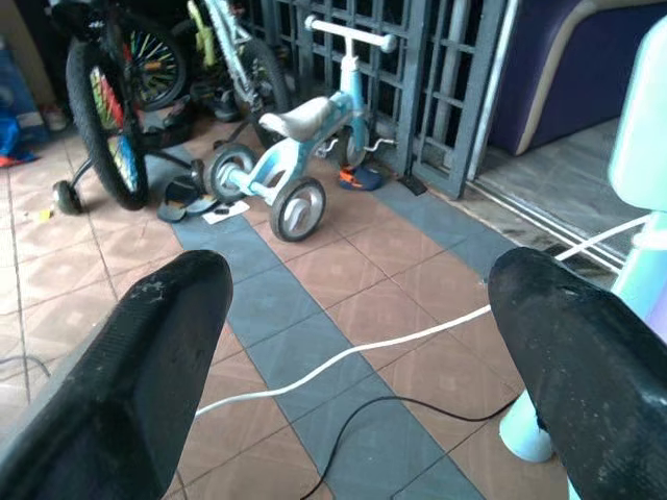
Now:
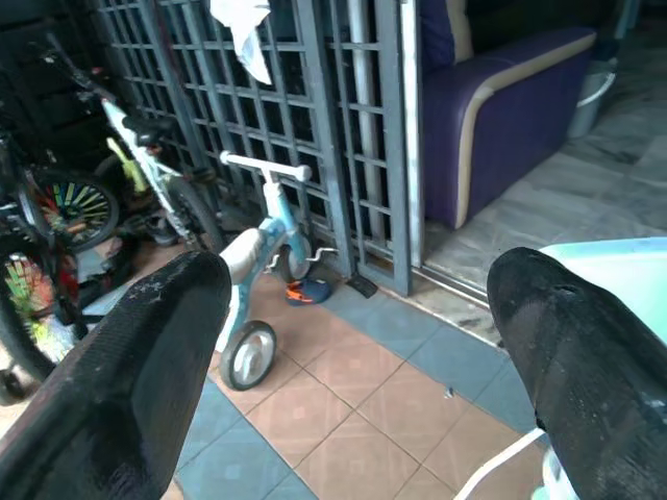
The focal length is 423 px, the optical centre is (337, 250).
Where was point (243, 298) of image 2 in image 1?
[301, 159]
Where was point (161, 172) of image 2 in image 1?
[238, 36]
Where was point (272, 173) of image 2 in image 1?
[354, 43]
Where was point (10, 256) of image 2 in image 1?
[94, 70]
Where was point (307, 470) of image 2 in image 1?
[337, 312]
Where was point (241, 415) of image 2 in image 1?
[280, 262]
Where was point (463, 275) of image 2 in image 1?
[515, 193]
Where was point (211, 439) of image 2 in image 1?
[249, 274]
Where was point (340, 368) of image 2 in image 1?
[380, 243]
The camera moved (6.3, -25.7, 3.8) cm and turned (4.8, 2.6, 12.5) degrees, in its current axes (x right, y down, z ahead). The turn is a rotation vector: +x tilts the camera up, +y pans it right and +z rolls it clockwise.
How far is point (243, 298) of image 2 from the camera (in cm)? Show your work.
Same point in image 1: (301, 159)
Lens distortion: small
Without the rotation = (301, 159) rotated by (-4.8, -2.6, -12.5) degrees = (267, 207)
Shift in y = 207 - 298 = -91 px
Pixels from centre = 207 - 250 = -43 px
Depth = (focal length * move down - pixels from centre * move ahead) / shift = (423 * (-25.7) - (-43) * 3.8) / (-91) = (-10871.1 - (-163.4)) / (-91) = -10707.7 / (-91) = 117.7 cm
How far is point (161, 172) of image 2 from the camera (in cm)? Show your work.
Same point in image 1: (238, 36)
Lens distortion: small
Without the rotation = (238, 36) rotated by (-4.8, -2.6, -12.5) degrees = (182, 103)
Shift in y = 103 - 172 = -69 px
Pixels from centre = 103 - 250 = -147 px
Depth = (focal length * move down - pixels from centre * move ahead) / shift = (423 * (-25.7) - (-147) * 3.8) / (-69) = (-10871.1 - (-558.6)) / (-69) = -10312.5 / (-69) = 149.5 cm
